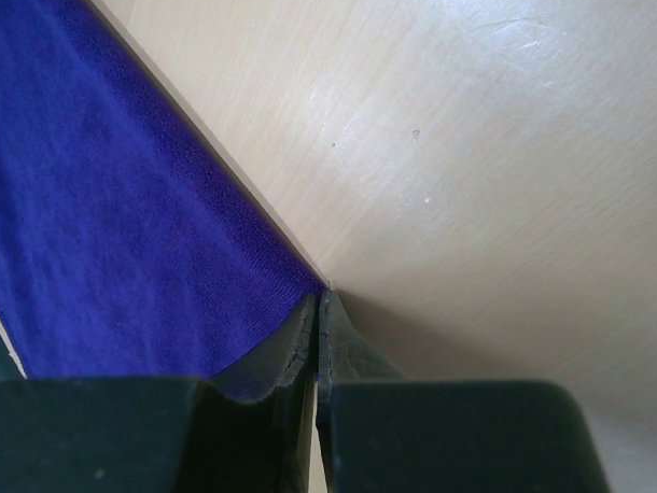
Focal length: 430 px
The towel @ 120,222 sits 8 inches from the camera.
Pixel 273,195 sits 6 inches from the camera.
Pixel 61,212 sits 9 inches from the camera.
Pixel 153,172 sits 7 inches from the camera.
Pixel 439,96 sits 4 inches from the camera.
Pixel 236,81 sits 6 inches from the camera.
